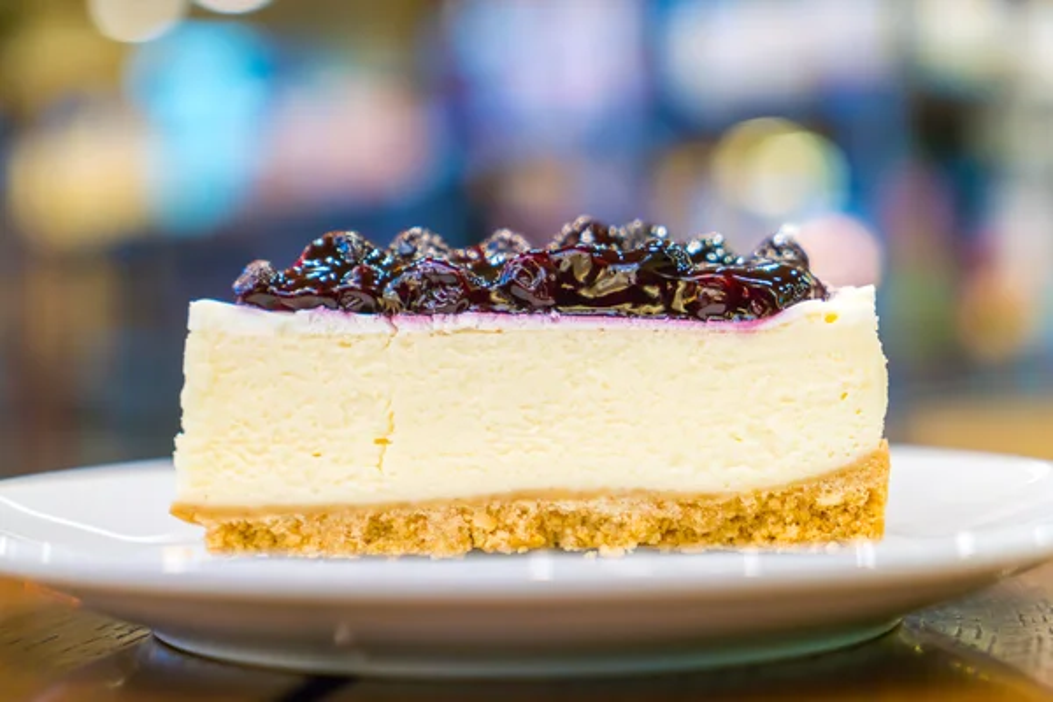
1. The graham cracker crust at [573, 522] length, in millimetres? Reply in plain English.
About 112 mm.
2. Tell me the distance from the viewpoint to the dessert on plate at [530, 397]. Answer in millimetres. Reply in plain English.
Estimated at 261 mm.
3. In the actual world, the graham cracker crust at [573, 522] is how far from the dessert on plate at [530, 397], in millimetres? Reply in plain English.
That's roughly 21 mm.
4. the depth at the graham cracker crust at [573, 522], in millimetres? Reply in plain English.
Around 259 mm.
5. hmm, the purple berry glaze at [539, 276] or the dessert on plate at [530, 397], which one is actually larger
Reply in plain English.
The dessert on plate, I'd say.
